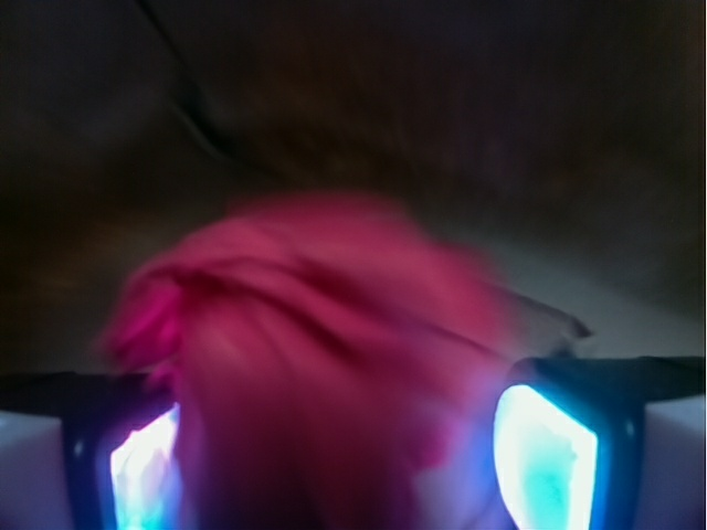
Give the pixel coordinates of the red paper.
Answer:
[320,331]

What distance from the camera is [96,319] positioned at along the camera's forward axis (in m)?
0.096
